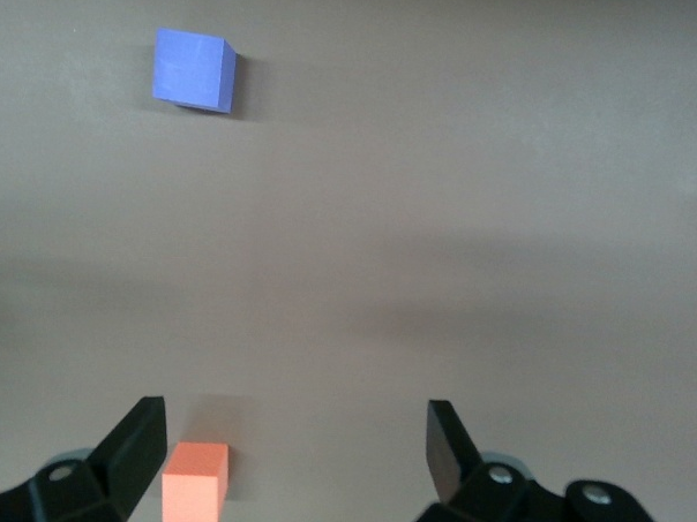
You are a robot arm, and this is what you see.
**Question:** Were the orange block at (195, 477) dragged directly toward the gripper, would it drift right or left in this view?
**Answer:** Right.

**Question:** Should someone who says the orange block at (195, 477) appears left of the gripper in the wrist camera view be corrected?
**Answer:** No.

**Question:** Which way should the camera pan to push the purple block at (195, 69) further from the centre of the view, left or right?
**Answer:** Right.

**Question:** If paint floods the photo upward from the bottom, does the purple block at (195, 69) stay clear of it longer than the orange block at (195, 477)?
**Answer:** Yes.

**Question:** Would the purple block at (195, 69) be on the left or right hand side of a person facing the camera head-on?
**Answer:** Right.

